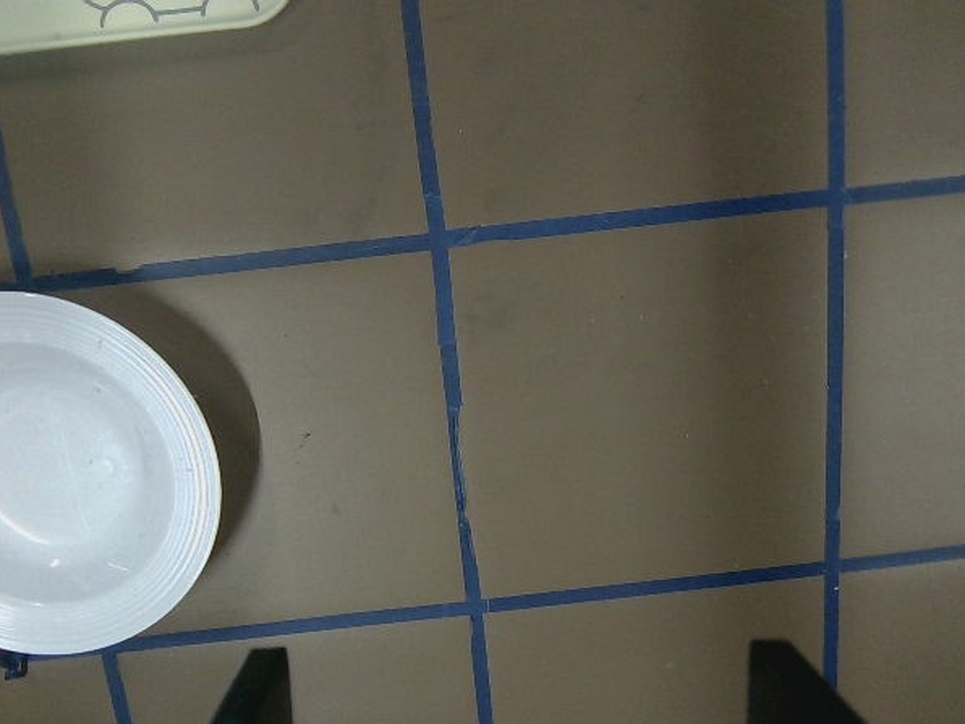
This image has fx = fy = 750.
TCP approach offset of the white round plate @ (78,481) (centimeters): 30.0
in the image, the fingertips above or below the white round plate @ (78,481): below
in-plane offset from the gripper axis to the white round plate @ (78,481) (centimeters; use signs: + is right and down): [-24.7, 2.7]
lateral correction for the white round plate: left
